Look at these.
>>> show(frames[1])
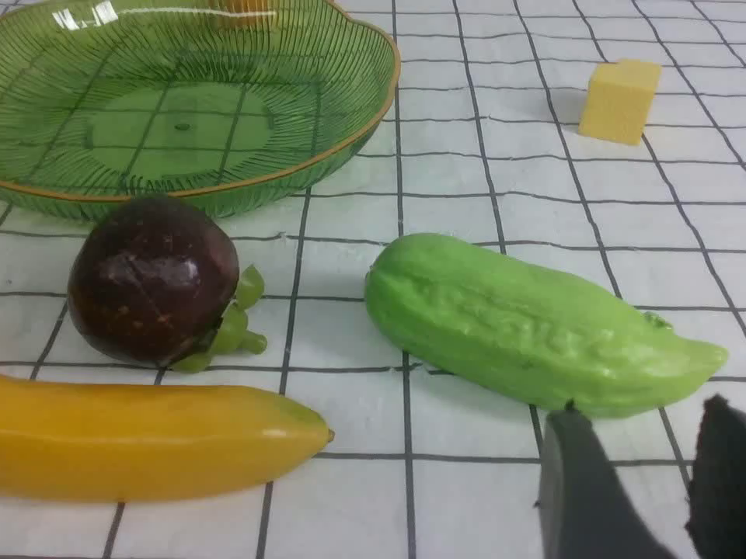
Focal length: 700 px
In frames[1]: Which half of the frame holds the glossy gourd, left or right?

right

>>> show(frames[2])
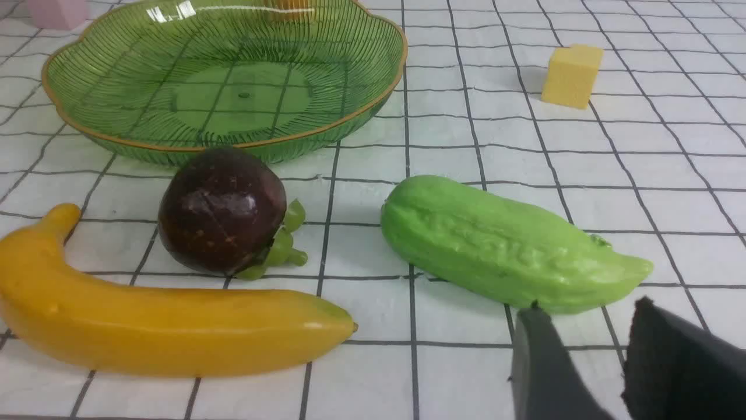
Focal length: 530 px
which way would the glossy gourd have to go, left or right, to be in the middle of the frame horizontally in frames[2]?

left

